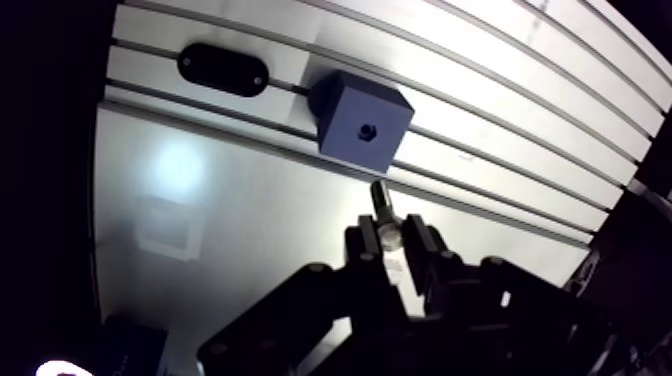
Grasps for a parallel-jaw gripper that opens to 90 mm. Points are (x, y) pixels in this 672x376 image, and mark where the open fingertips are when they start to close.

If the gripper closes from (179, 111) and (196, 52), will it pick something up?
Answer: No

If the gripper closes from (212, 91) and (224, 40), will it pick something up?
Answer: Yes

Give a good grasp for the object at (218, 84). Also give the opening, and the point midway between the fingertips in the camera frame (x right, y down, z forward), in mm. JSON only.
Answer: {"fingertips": [[217, 93], [226, 41]], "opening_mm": 62, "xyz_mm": [-109, -136, 394]}

